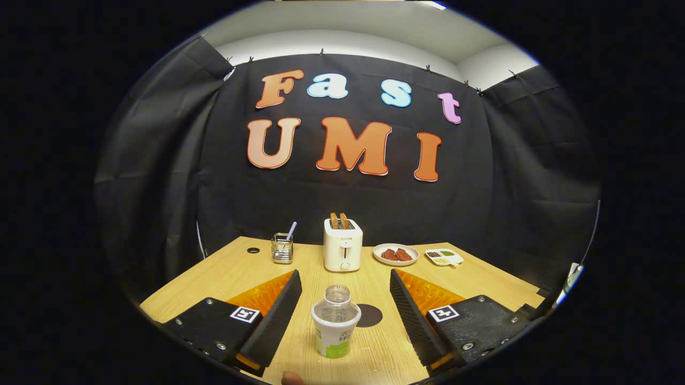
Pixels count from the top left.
Please report the distance between the lens and the bottle at (335, 316).
Answer: 0.154m
Which is farther from the spot the photo was taken from, the toaster at (343, 244) or the striped straw at (291, 231)?
Answer: the striped straw
the dark round coaster at (370, 315) further from lens than the spot at pixel (251, 167)
(yes/no)
Answer: no
Estimate depth: the small divided dish at (444, 257).
Answer: 0.612m
Depth to the table at (214, 278), please.
Answer: 0.341m
